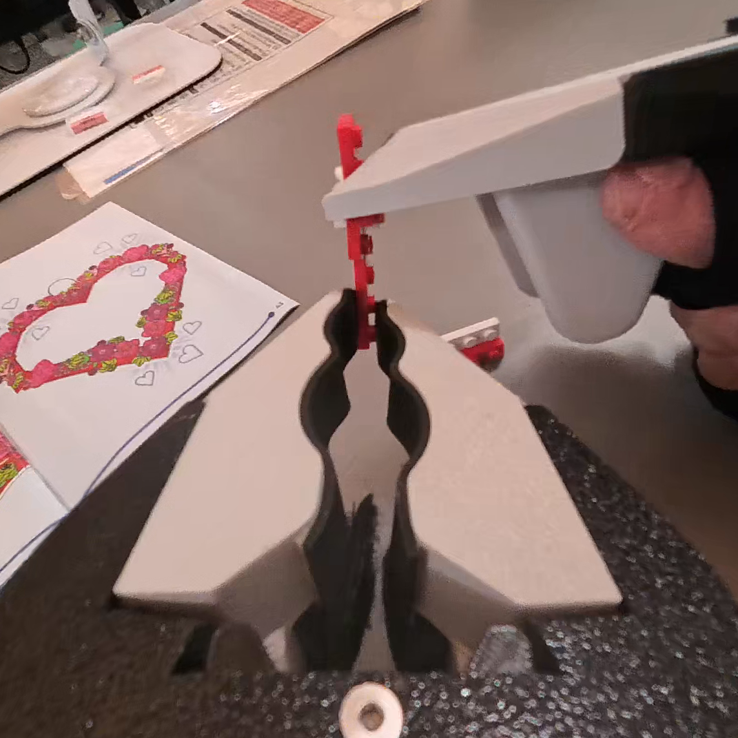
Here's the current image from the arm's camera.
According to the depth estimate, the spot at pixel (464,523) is 74 mm from the camera.
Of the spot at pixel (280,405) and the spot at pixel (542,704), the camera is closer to the spot at pixel (542,704).
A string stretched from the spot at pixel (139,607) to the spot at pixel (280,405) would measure 40 mm.
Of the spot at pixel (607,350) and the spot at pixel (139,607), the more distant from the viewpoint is the spot at pixel (607,350).
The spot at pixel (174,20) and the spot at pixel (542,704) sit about 586 mm from each other.
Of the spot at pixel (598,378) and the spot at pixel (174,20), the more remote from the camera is the spot at pixel (174,20).
